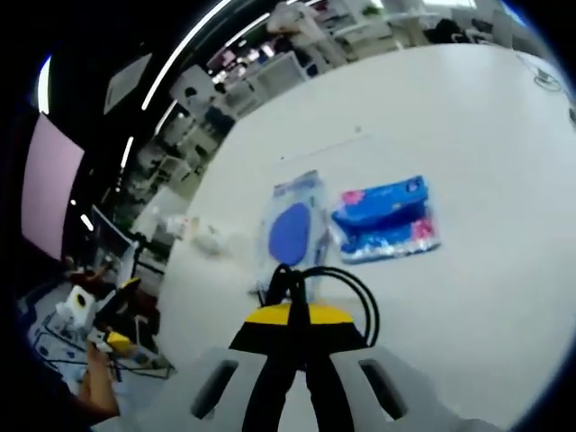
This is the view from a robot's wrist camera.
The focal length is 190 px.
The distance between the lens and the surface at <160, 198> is 1.68 m.
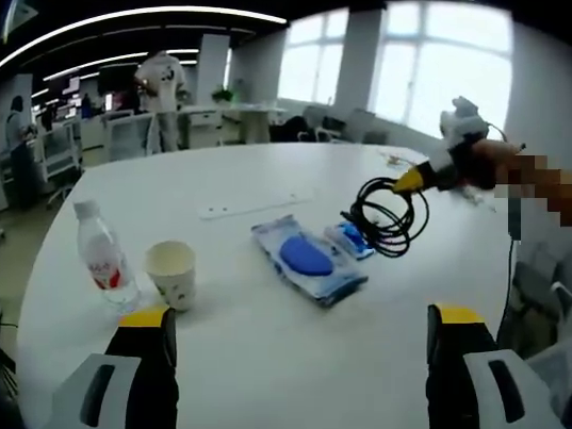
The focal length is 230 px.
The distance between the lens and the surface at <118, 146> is 1.15 m.
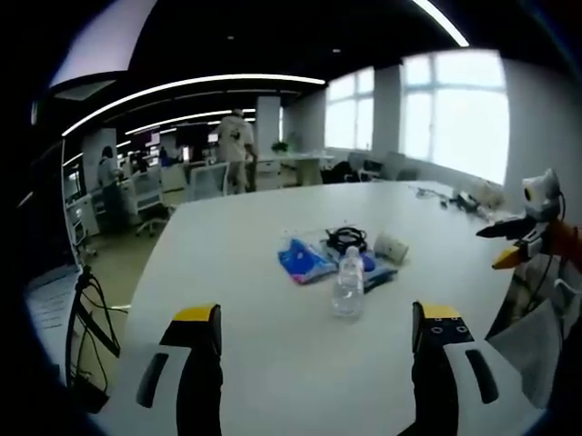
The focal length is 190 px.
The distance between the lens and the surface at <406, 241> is 0.59 m.
